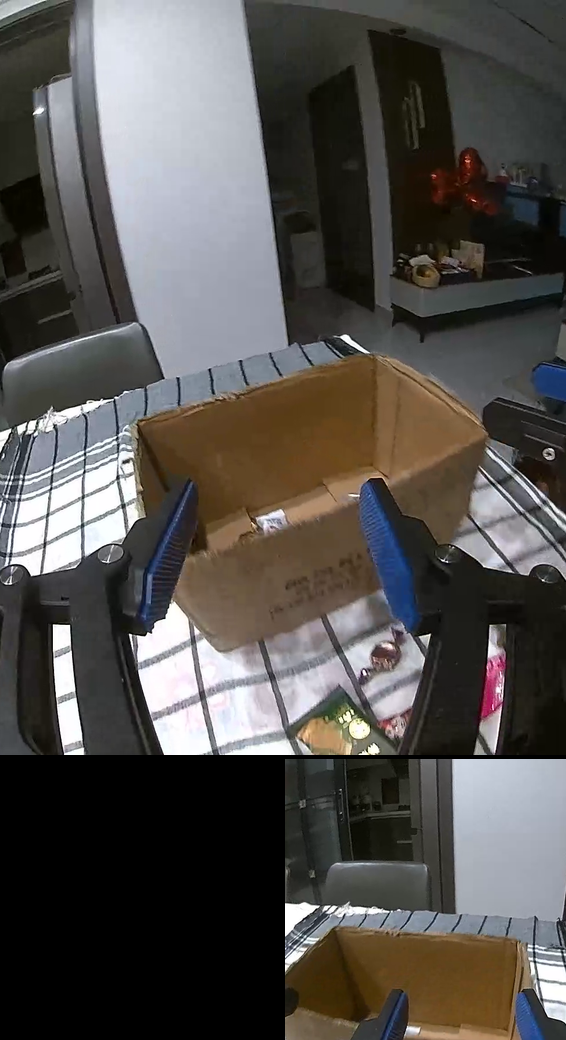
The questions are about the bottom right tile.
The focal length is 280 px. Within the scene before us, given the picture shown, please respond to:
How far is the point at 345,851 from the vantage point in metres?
1.747

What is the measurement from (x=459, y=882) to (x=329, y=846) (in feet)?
3.042

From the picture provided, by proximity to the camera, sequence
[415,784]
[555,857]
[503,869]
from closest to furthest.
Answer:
[555,857] < [503,869] < [415,784]

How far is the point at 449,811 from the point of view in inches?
53.61

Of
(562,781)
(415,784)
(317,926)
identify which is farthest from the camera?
(415,784)

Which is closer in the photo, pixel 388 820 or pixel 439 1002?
pixel 439 1002

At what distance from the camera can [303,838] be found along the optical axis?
6.008 feet

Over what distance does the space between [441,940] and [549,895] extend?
1.225 meters

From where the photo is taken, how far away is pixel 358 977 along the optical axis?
36.2 centimetres

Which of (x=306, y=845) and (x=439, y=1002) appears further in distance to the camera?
(x=306, y=845)

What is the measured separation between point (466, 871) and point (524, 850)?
1.075 ft

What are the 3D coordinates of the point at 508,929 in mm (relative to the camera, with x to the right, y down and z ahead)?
(187, 67, 610)

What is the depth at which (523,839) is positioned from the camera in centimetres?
129.4

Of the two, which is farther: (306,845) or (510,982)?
(306,845)

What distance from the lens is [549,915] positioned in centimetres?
139.5

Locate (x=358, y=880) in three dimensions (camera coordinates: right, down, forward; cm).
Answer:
(-20.6, -5.9, 83.8)

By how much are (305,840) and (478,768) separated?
126.1 cm

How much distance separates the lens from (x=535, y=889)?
136.9 cm

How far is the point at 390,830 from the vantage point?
3566 mm

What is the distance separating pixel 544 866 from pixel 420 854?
77.0 centimetres

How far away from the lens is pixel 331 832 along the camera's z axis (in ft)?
5.742

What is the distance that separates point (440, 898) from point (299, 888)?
115.5 cm

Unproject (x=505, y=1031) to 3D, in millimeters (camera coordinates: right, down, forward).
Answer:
(103, 175, 330)
